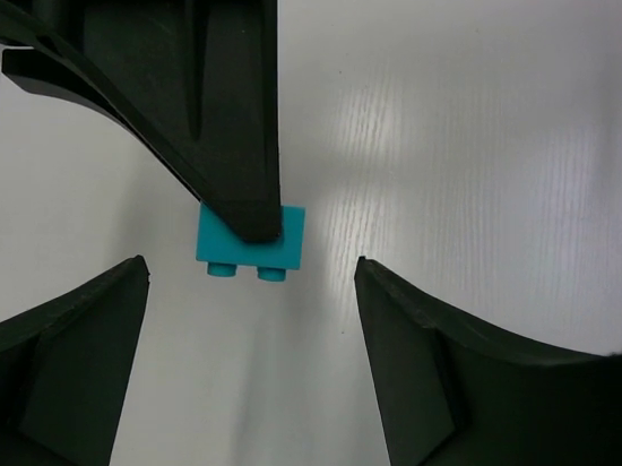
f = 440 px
Which side of the fingers is the teal-blue lego at x=222, y=249 on, and how far over, in m? Tell me briefly. Looks like 0.007 meters left.
